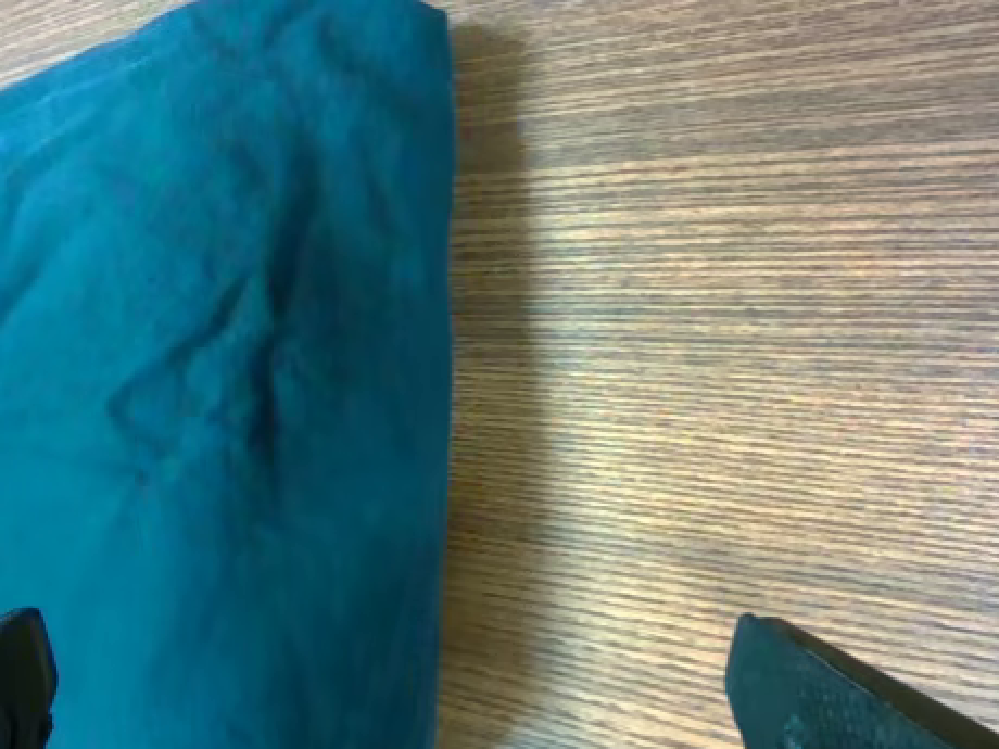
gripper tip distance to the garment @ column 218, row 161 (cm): 15.0
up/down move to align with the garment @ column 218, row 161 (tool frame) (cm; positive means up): 4.7
